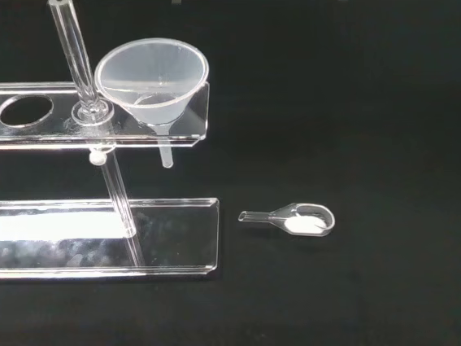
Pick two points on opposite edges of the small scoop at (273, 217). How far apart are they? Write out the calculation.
Real size ≈ 10.6 cm
Edges: (239, 215), (334, 221)
Apparent size = √((334 - 239)² + (221 - 215)²) = 95 px
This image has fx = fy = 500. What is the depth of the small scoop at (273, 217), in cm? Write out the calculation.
Depth = focal length · real size / apparent size = 500 · 10.6 / 95 = 55.8 cm
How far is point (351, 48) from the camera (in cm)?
80.7
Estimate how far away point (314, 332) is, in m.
0.47
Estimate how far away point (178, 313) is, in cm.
48.8
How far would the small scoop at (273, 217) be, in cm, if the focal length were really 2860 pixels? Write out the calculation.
Depth = focal length · real size / apparent size = 2860 · 10.6 / 95 = 319.1 cm
